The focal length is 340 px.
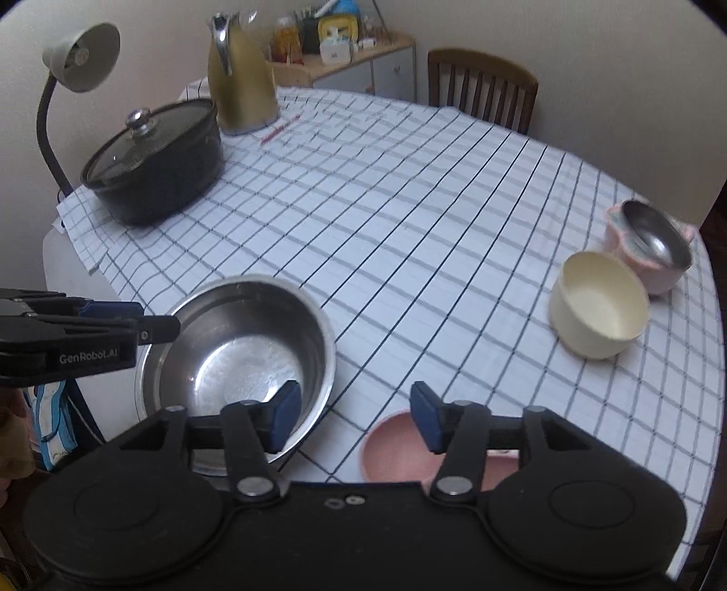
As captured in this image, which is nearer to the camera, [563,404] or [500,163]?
[563,404]

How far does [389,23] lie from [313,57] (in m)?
0.41

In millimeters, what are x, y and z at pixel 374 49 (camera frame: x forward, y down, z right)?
(935, -919, 61)

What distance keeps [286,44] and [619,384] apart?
1089 mm

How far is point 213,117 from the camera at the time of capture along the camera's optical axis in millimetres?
456

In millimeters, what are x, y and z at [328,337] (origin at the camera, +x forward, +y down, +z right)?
(279, 22, -23)

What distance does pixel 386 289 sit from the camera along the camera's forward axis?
14.50 inches

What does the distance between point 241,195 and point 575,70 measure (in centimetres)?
113.6

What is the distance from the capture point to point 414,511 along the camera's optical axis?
0.05 m

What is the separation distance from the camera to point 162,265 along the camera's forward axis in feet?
1.40

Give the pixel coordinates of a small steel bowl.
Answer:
(654, 237)

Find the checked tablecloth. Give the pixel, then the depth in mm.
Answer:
[409,205], 445 mm

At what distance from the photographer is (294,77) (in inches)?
30.18

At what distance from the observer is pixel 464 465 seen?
6.4 cm

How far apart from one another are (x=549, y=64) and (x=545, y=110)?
19.0 cm

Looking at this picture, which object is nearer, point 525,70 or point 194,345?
point 194,345

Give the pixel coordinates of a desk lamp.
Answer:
(82,55)

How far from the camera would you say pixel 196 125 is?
0.41 metres

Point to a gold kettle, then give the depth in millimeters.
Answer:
(241, 77), 539 millimeters

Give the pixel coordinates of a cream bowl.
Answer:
(600, 305)

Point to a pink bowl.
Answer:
[654, 277]

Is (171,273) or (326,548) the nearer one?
(326,548)

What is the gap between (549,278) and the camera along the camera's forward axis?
14.05 inches
